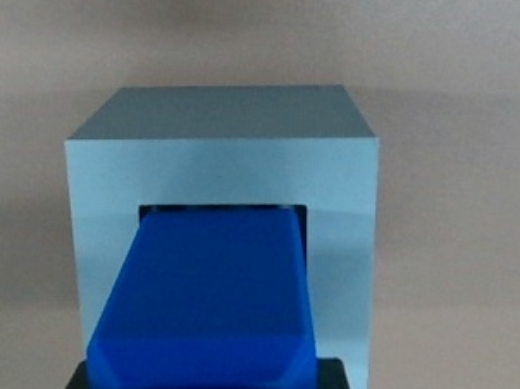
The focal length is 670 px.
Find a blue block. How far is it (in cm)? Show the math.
Position in the image: (202, 348)
Opposite edges: (90, 380), (315, 380)
Apparent span = 315 − 90 = 225 px
Physical span ≈ 4.4 cm
Depth = focal length × physical span / apparent span = 670 × 4.4 / 225 = 13.1 cm
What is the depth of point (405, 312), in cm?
29.3
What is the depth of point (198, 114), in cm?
22.1
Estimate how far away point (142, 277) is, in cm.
15.6
